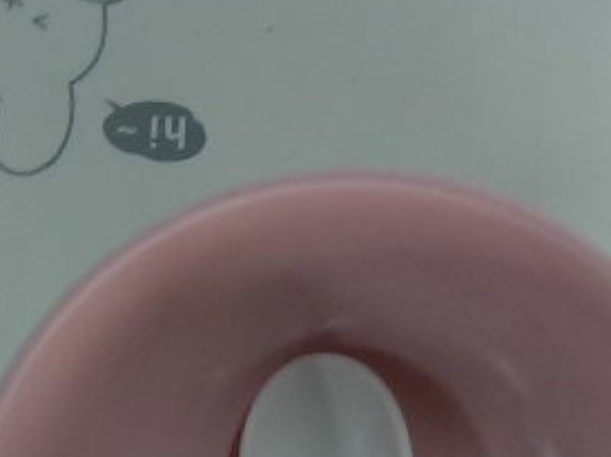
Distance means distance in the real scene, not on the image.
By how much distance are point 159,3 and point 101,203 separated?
0.188 feet

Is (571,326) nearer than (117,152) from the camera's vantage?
Yes

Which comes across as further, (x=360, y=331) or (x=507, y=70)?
(x=507, y=70)

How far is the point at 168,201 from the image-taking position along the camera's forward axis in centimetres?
28.2

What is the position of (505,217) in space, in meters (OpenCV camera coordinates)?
(0.035, -0.002, 0.177)

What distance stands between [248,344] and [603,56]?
0.130 m

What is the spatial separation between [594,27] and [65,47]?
144 millimetres

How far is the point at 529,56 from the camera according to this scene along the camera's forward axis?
0.907 ft

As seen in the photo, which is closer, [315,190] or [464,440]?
[315,190]

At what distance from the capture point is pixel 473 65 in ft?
0.912

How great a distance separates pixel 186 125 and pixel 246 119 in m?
0.017

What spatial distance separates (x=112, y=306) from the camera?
0.186 meters

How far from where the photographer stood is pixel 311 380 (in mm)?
226

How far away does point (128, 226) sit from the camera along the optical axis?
283mm

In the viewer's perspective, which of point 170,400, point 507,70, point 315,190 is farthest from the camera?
point 507,70

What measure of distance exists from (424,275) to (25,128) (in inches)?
5.51

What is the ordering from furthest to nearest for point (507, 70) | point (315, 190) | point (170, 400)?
point (507, 70)
point (170, 400)
point (315, 190)

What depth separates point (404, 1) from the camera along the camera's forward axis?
0.924 ft

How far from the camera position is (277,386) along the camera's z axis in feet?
0.742

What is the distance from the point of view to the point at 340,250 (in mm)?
195

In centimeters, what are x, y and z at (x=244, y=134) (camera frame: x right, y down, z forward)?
(-1.6, -2.5, 28.2)

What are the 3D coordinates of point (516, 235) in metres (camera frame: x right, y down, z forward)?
(0.037, 0.001, 0.179)
